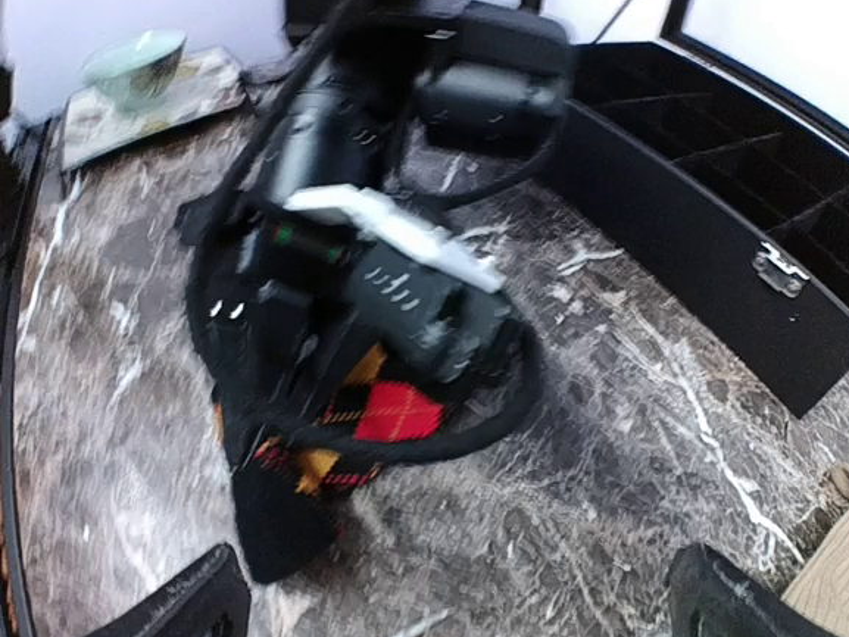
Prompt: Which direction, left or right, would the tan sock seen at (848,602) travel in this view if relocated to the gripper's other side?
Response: left

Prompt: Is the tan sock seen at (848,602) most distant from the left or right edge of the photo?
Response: left

